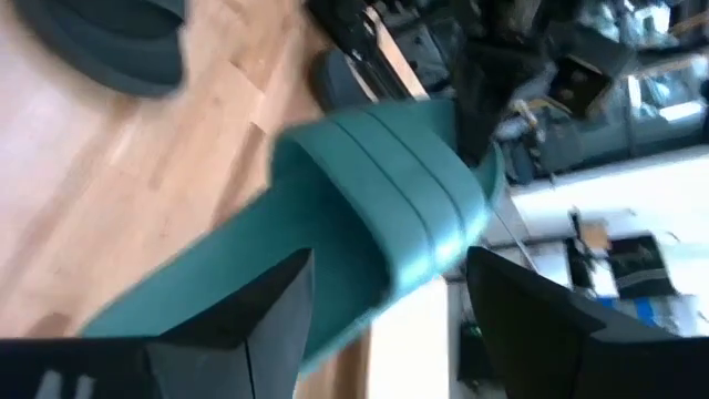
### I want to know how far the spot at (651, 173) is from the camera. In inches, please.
141.0 inches

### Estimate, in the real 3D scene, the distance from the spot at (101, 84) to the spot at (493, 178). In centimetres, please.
26.9 centimetres

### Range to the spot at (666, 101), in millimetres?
3255 millimetres

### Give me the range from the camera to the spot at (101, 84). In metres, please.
0.242 metres

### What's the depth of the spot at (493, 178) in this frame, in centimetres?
22.2 centimetres

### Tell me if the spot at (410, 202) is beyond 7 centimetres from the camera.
yes

